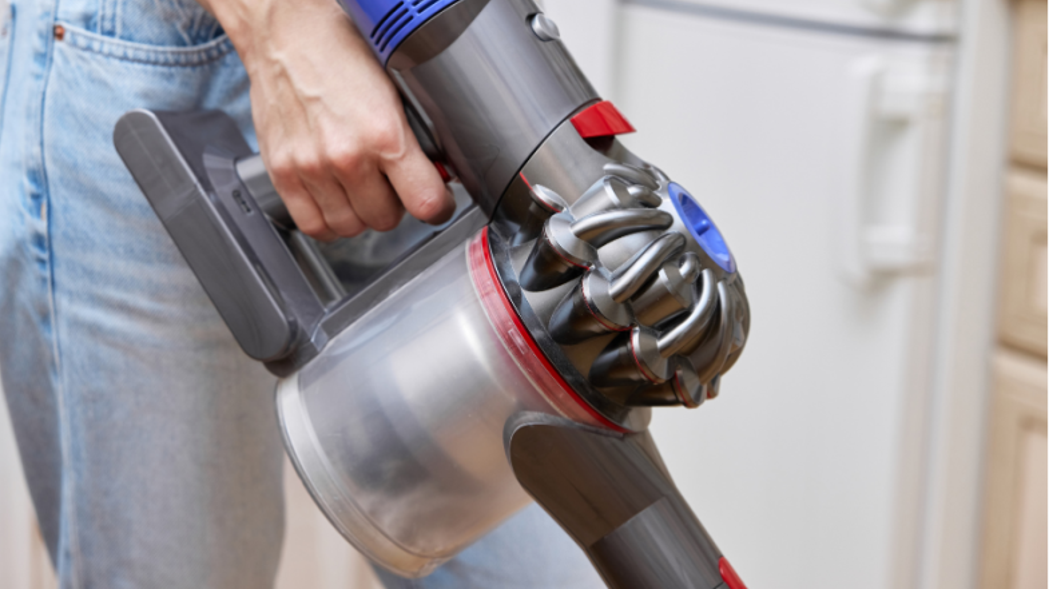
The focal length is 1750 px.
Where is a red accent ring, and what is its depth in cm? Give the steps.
Pixel: (525, 341)
Edge pixels: (471, 242), (622, 433)
Size in the image = √((622 − 471)² + (433 − 242)²) = 243 px
Physical size ≈ 10.7 cm
Distance from the camera = focal length × physical size / size in the image = 1750 × 10.7 / 243 = 77.1 cm
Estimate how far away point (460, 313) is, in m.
0.779
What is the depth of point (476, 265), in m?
0.787
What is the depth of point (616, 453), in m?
0.776
